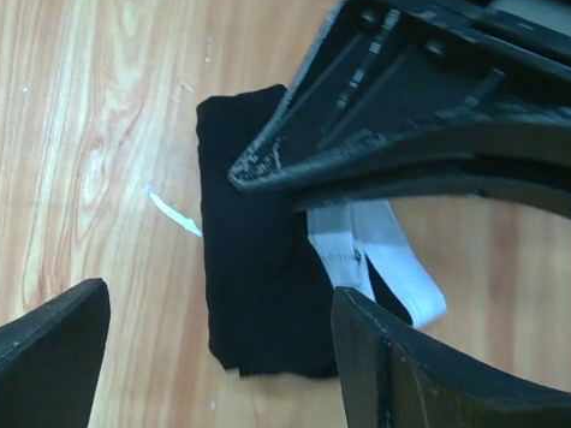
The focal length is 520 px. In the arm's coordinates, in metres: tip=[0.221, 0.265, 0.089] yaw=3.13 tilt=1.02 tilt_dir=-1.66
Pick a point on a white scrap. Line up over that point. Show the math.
White scrap: pixel (185, 221)
Where the gripper would land: (205, 299)
Gap right in the image ~ -0.008 m
Gap up in the image ~ 0.034 m
Image right, in the arm's axes = (cos(yaw), sin(yaw)) = (cos(3.13), sin(3.13)) = (-1.000, 0.012)
Image up, in the arm's axes = (-sin(yaw), cos(yaw)) = (-0.012, -1.000)
Move = gap right * image right + gap up * image up = -0.008 * (-1.000, 0.012) + 0.034 * (-0.012, -1.000) = (0.008, -0.034) m
New position = tip + move = (0.221, 0.265) + (0.008, -0.034) = (0.229, 0.231) m
Length of the move = sqrt(0.008**2 + (-0.034)**2) = 0.035 m
Already lined up (within 0.02 m)? 0.035 >= 0.02, so no
